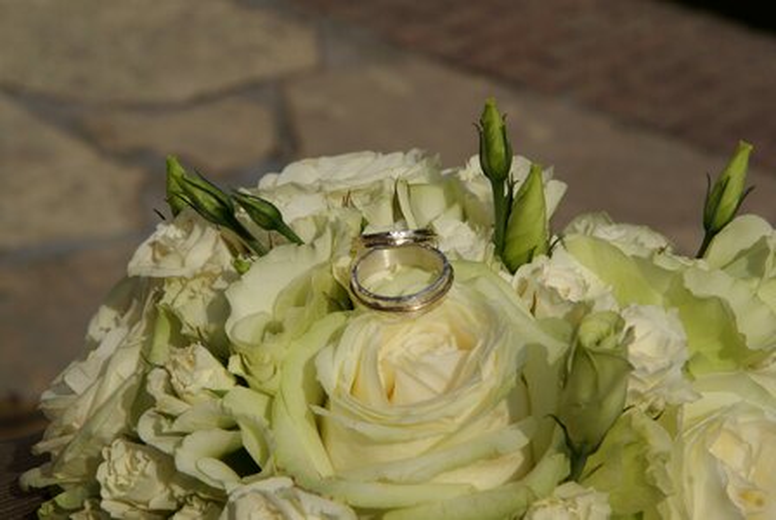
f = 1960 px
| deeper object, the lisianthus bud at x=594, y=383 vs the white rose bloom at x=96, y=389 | The white rose bloom. |
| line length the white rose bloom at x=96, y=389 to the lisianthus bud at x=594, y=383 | 12.1 cm. |
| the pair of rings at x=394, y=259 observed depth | 42.2 cm. |
